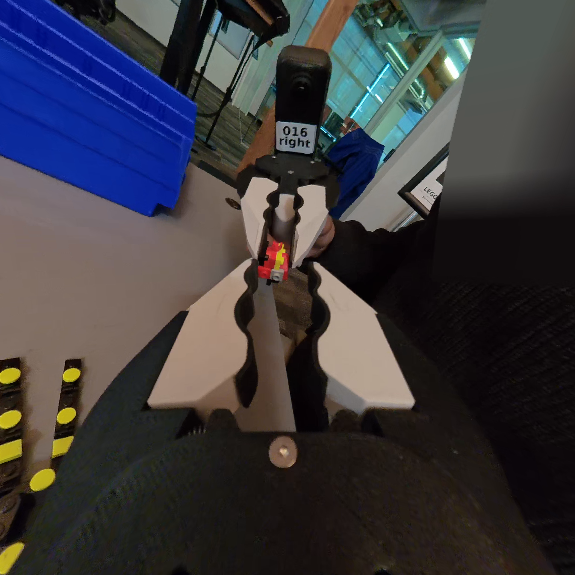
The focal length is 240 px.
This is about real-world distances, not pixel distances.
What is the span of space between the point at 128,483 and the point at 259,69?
18.690ft

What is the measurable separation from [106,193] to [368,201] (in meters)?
2.854

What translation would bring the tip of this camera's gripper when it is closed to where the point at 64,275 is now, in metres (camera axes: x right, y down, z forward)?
(-0.178, 0.005, 0.040)

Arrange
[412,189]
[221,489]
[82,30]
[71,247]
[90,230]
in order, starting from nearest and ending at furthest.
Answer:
1. [221,489]
2. [71,247]
3. [90,230]
4. [82,30]
5. [412,189]

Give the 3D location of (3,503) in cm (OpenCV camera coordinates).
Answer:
(-11.4, 8.7, 9.7)

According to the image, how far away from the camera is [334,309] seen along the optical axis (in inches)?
3.79

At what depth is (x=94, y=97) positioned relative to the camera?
0.662ft

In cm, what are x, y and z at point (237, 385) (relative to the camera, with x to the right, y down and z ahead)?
(-1.4, 2.8, 6.8)

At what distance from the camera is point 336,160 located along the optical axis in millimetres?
2057

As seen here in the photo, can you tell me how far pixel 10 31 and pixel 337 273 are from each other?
1.664ft

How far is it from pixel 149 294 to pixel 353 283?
0.271m

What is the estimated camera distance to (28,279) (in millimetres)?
175

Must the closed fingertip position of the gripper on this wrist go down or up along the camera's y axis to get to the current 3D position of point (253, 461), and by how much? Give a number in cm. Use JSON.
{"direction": "down", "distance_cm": 5.0}

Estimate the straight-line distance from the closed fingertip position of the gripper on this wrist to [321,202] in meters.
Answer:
0.075

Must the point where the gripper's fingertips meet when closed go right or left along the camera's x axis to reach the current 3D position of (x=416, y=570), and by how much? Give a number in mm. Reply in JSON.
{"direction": "right", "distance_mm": 20}

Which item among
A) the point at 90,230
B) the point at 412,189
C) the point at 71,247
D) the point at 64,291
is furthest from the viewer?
the point at 412,189

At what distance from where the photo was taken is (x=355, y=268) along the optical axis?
359mm

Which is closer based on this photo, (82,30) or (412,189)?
(82,30)

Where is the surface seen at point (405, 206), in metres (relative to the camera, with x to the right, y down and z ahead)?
(1.275, -0.879, 2.618)

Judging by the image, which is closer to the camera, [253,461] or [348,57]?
[253,461]

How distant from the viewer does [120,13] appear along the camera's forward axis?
392.1 cm

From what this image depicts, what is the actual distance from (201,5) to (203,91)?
3810 millimetres

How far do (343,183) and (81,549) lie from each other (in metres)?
2.183

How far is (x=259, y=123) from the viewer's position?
4994 millimetres

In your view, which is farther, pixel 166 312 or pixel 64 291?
pixel 166 312

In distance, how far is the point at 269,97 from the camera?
450.4cm

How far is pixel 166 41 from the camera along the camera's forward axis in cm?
407.6
